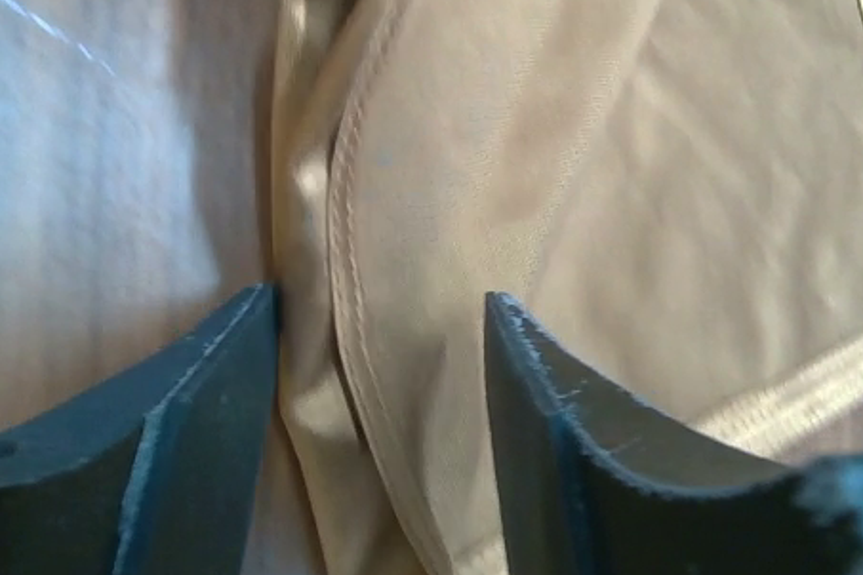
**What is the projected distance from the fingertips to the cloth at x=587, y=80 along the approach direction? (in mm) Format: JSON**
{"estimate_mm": 71}

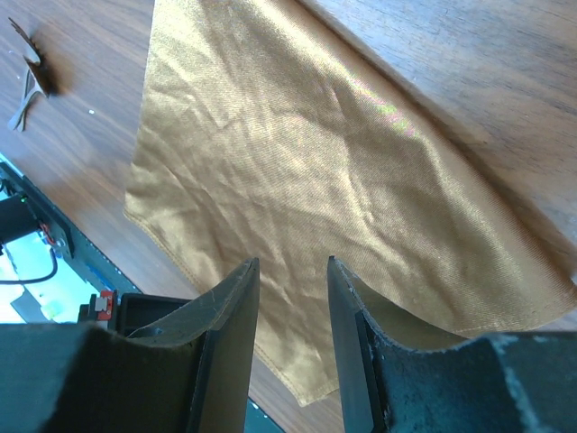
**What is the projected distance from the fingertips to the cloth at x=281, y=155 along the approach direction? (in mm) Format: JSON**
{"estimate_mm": 80}

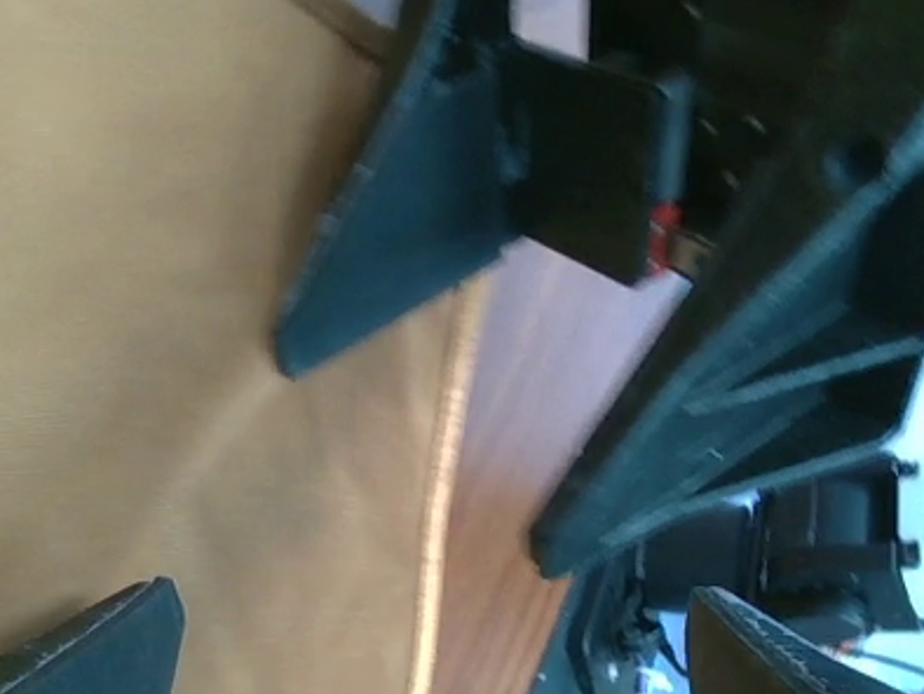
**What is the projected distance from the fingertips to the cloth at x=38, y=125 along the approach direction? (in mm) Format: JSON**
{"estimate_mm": 67}

